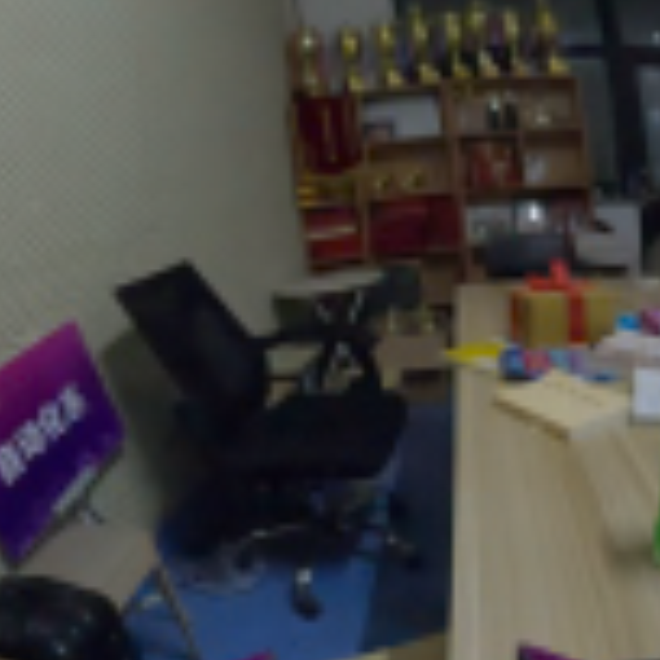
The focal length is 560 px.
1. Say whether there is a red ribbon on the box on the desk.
Yes, there is.
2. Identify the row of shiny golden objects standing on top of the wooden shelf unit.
They are gold trophies.
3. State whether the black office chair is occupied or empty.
Empty
4. need distance the long light-wooden table at (611, 546) to the purple sign at (35, 436)
Use a full sentence.
distance from the long light-wooden table at (611, 546) to the purple sign at (35, 436) is roughly 1.30 m
